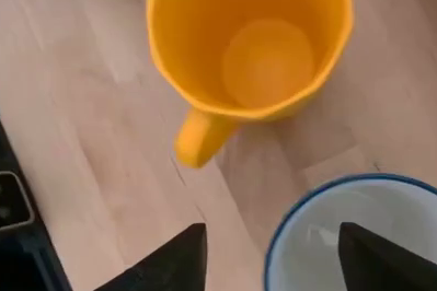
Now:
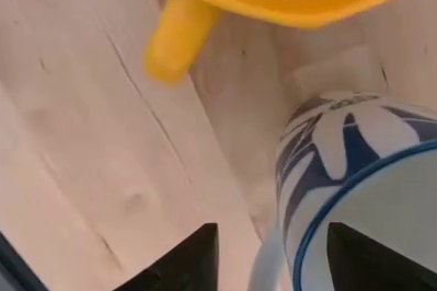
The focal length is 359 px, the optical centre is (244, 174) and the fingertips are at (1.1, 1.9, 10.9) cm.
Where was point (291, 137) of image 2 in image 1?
[293, 208]
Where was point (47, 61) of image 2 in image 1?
[130, 173]
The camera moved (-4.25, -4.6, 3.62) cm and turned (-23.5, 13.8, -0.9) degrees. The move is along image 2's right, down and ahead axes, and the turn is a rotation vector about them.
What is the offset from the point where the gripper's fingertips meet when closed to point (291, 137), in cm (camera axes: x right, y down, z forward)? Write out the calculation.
Same point in image 1: (293, 208)
Lens distortion: small
With the camera's turn undone = (293, 208) rotated by (23.5, -13.8, 0.9) degrees = (206, 56)
Shift in x = 206 - 291 = -85 px
Pixels from centre = 206 - 244 = -38 px
Depth = (focal length × move right - pixels from centre × move ahead) / shift = (359 × (-4.25) - (-38) × 3.62) / (-85) = (-1525.75 - (-137.56)) / (-85) = -1388.19 / (-85) = 16.3 cm
Right of the camera = (x - centre x) × depth / focal length = (291 - 244) × 16.3 / 359 = 2.1 cm
Down from the camera = (y - centre y) × depth / focal length = (137 - 174) × 16.3 / 359 = -1.7 cm
From the fingertips = (right, down, depth) - fingertips = (2.1, -1.7, 16.3) - (1.1, 1.9, 10.9) = (1.0, -3.6, 5.4) cm
Would closing now pinch that exact spot? no
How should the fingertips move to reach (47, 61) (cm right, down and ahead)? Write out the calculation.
Same point in image 1: (130, 173)
Lens distortion: small
With the camera's turn undone = (130, 173) rotated by (23.5, -13.8, 0.9) degrees = (7, 2)
Shift in y = 2 - 61 = -59 px
Pixels from centre = 2 - 174 = -172 px
Depth = (focal length × move down - pixels from centre × move ahead) / shift = (359 × (-4.6) - (-172) × 3.62) / (-59) = (-1651.4 - (-622.64)) / (-59) = -1028.76 / (-59) = 17.4 cm
Right of the camera = (x - centre x) × depth / focal length = (47 - 244) × 17.4 / 359 = -9.5 cm
Down from the camera = (y - centre y) × depth / focal length = (61 - 174) × 17.4 / 359 = -5.5 cm
From the fingertips = (right, down, depth) - fingertips = (-9.5, -5.5, 17.4) - (1.1, 1.9, 10.9) = (-10.6, -7.4, 6.5) cm
Would closing now pinch that exact spot? no
